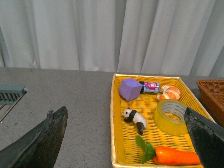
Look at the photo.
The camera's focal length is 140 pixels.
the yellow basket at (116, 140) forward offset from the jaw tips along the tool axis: 14 centimetres
